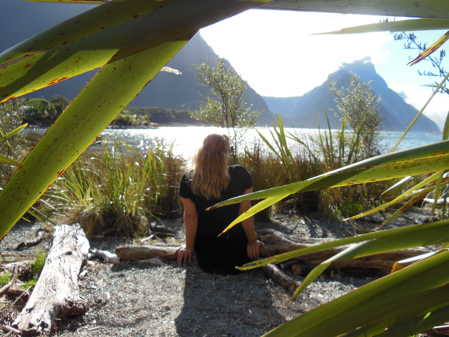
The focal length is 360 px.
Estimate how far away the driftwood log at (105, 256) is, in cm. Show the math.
Endpoints: (87, 253), (119, 258)
Real size ≈ 22.2 cm
Size in pixels = √((119 − 87)² + (258 − 253)²) = 32 px
Depth = focal length × real size ÷ size in pixels = 360 × 22.2 ÷ 32 = 249.8 cm
